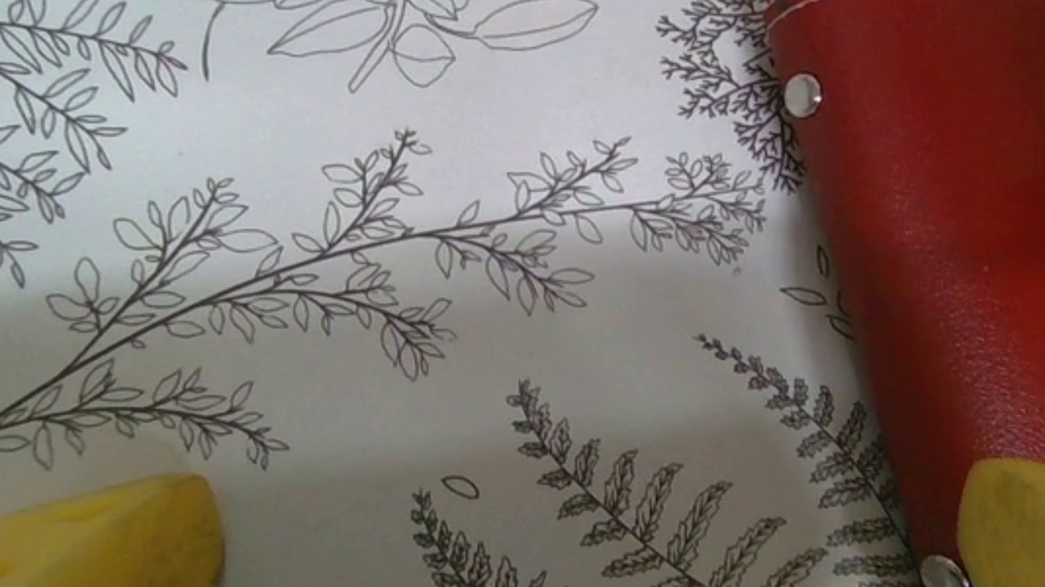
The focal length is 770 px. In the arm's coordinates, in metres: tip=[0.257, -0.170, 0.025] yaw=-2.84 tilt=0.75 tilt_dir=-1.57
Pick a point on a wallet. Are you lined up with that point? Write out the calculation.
Wallet: at (981, 237)
Spot straight below the gripper: (566, 490)
Error right in the image: about 0.058 m
Error up in the image: about 0.033 m
Image right, in the arm's axes = (cos(yaw), sin(yaw)) = (cos(-2.84), sin(-2.84)) = (-0.955, -0.297)
Image up, in the arm's axes = (-sin(yaw), cos(yaw)) = (0.297, -0.955)
Move = error right * image right + error up * image up = 0.058 * (-0.955, -0.297) + 0.033 * (0.297, -0.955) = (-0.046, -0.049) m
New position = tip + move = (0.257, -0.170) + (-0.046, -0.049) = (0.211, -0.219) m
Length of the move = sqrt((-0.046)^2 + (-0.049)^2) = 0.067 m
Lined up (within 0.02 m)? 0.067 >= 0.02, so no
